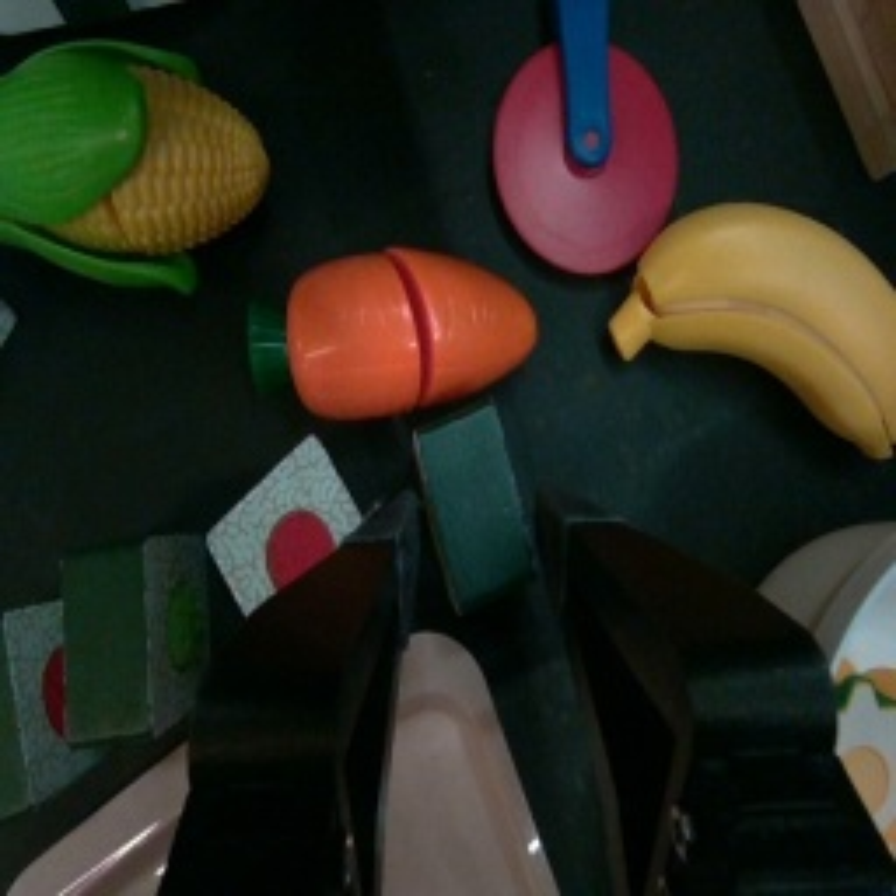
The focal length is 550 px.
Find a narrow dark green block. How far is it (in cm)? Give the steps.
Location: (463, 502)
Edge pixels: (431, 520), (519, 496)
Size in pixels = √((519 - 431)² + (520 - 496)²) = 91 px
True size ≈ 2.1 cm
Depth = focal length · true size / size in pixels = 550 · 2.1 / 91 = 12.7 cm
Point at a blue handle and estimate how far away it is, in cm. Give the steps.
Location: (586, 148)
Edge pixels: (563, 84), (605, 83)
Size in pixels = √((605 - 563)² + (84 - 83)²) = 42 px
True size ≈ 1.2 cm
Depth = focal length · true size / size in pixels = 550 · 1.2 / 42 = 15.7 cm
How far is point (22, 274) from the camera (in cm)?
16.3
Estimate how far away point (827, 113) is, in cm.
17.6
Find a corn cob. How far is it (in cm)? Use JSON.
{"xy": [124, 148], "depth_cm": 13.3}
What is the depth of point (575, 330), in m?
0.165
